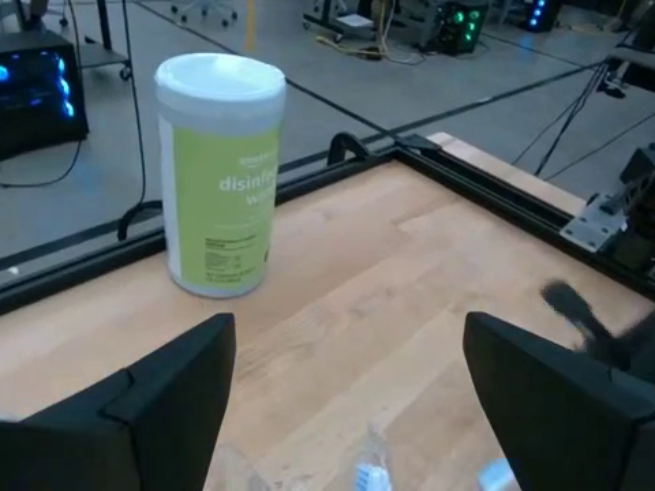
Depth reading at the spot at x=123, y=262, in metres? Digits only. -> 0.458
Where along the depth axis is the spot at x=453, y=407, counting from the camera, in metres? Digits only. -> 0.394
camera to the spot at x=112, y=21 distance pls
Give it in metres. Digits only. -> 3.504
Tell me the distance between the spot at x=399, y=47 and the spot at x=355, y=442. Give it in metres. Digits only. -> 4.687
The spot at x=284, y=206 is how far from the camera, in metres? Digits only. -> 0.596
